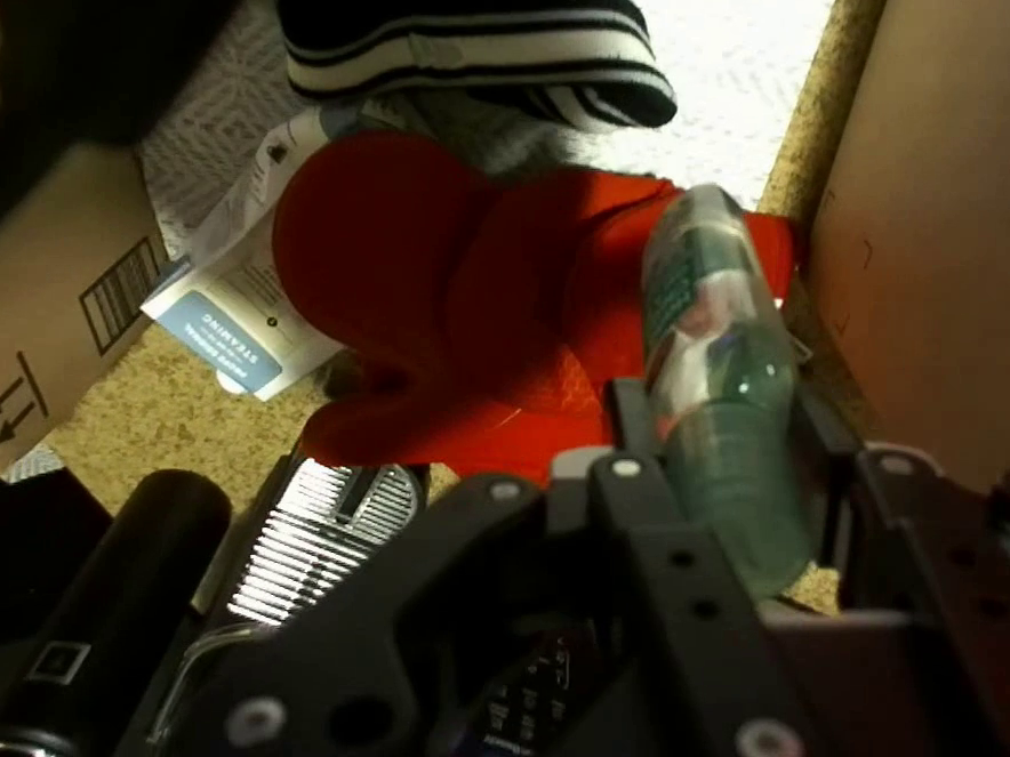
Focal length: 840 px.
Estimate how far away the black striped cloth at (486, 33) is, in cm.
40.9
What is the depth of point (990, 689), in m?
0.08
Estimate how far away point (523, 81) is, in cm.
41.9
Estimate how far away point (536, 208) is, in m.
0.43
